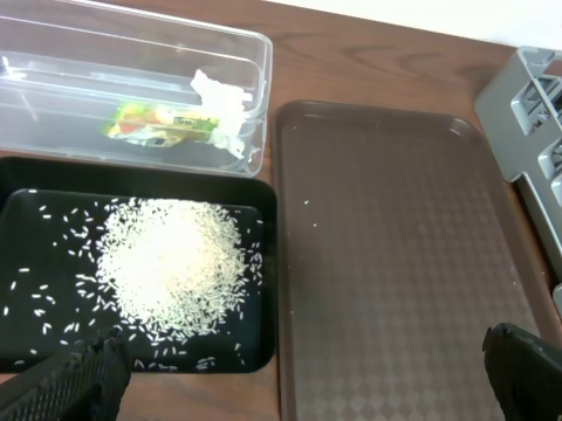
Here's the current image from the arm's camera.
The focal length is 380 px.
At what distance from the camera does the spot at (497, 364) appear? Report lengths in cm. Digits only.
8.9
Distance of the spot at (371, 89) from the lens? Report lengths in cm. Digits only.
54.7
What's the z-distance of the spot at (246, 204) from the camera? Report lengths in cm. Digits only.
41.5
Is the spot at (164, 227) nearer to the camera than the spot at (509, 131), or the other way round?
spot at (164, 227)
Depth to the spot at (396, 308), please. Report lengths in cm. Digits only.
38.1
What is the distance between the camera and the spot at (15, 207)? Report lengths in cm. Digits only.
38.0
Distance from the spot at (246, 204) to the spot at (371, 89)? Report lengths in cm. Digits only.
27.4
